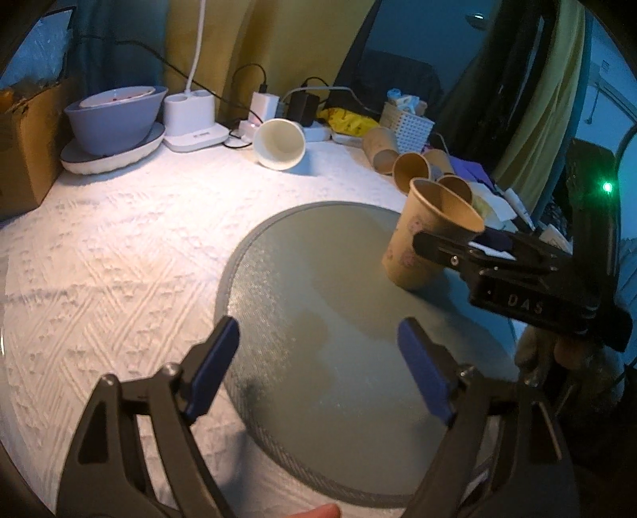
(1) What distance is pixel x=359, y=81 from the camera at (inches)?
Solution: Pixel x=359, y=81 sits about 20.3 in away.
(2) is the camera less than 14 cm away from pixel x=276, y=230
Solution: No.
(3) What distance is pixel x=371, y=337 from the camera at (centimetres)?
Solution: About 16.6 cm.
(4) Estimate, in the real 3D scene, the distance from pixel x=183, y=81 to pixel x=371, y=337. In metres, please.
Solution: I get 0.434 m.
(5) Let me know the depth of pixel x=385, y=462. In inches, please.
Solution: Pixel x=385, y=462 sits about 4.0 in away.
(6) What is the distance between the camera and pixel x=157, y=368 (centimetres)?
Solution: 10.9 cm.
